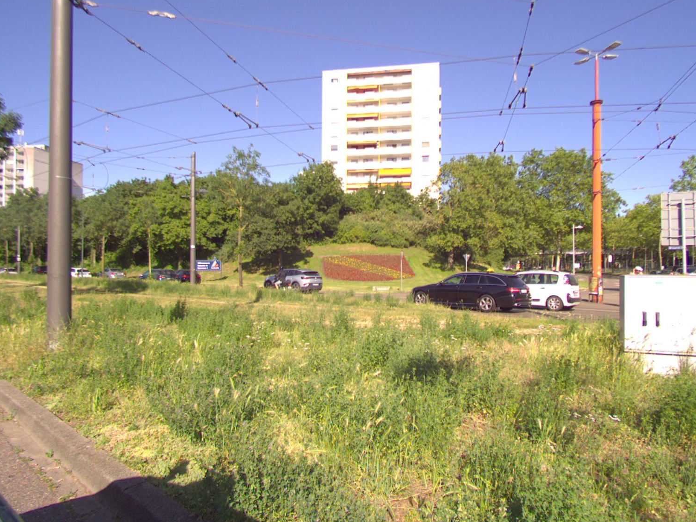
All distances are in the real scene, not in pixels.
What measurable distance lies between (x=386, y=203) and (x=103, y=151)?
161 feet

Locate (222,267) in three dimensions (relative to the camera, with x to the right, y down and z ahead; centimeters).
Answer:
(-1456, 71, 5364)

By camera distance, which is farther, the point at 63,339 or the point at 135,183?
the point at 135,183

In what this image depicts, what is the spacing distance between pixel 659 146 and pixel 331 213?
134ft

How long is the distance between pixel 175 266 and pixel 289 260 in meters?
17.9

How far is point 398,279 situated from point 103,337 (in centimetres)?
3735

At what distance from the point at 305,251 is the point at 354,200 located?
15.0m

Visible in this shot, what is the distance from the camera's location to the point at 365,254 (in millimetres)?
51530

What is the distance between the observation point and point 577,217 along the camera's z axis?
67451 mm

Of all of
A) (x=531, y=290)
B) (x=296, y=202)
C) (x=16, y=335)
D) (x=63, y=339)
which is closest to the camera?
(x=63, y=339)

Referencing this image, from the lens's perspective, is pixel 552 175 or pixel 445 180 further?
pixel 552 175

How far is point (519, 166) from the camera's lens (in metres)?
74.7

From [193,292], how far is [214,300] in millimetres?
2138

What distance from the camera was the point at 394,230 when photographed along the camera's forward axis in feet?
175

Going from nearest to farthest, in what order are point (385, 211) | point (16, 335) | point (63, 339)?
point (63, 339) < point (16, 335) < point (385, 211)

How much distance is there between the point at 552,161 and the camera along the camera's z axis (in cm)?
7169

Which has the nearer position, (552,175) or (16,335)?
(16,335)

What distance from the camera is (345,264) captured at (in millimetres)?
48170

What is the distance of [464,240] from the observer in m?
48.1

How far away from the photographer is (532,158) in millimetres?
72774

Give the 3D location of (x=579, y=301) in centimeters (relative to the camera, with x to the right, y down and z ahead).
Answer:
(910, 154, 1822)

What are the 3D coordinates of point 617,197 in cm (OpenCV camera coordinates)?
(4059, -933, 6986)

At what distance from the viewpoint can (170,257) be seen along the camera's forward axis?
62360mm
